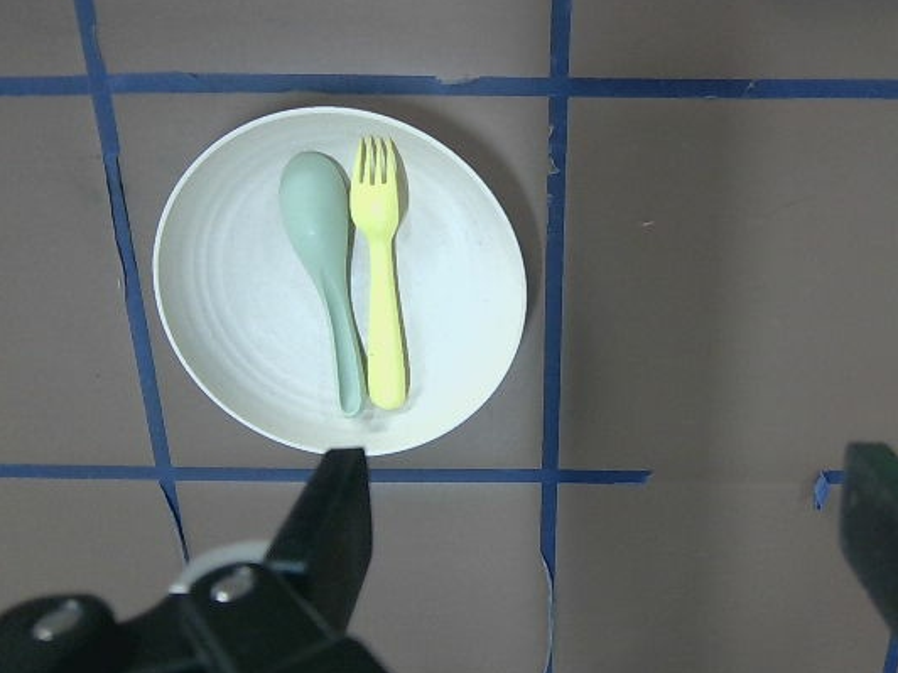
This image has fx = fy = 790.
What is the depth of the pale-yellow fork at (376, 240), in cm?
44.6
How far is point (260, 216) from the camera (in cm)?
42.6
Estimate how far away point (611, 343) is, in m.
0.46
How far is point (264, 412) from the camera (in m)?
0.45
